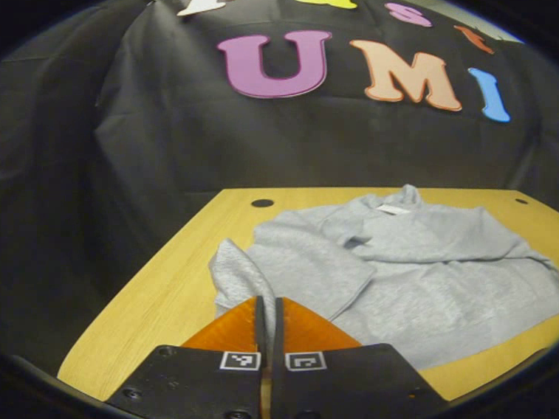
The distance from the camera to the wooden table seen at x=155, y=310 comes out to 24.8 cm.
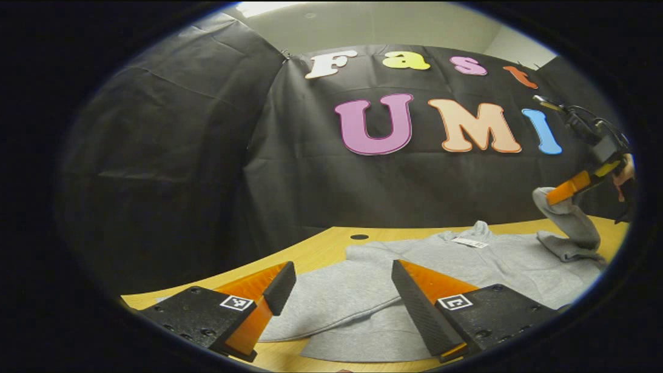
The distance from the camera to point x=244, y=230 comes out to 75.3 cm.
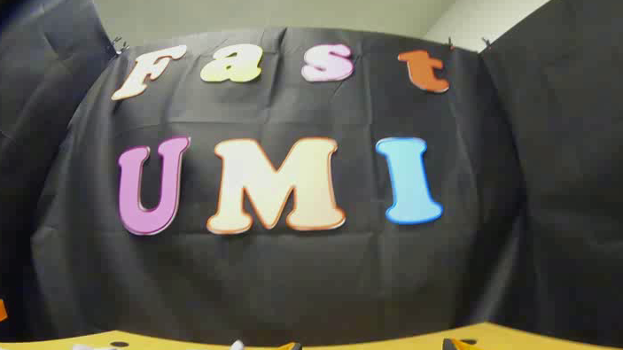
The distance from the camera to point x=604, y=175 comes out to 48.4 cm.
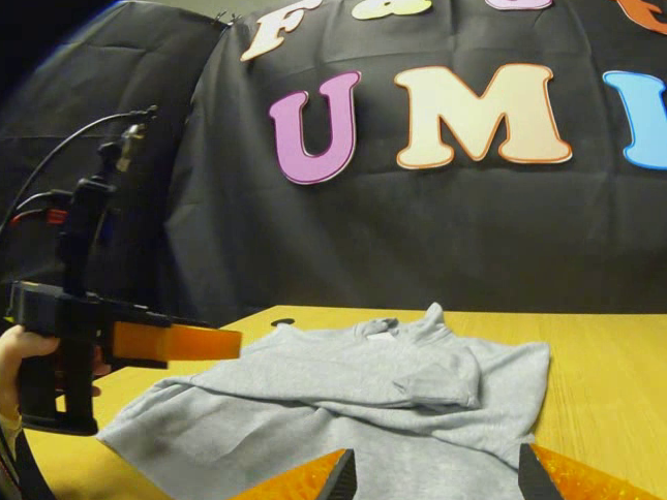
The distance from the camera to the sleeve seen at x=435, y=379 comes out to 31.8 cm.
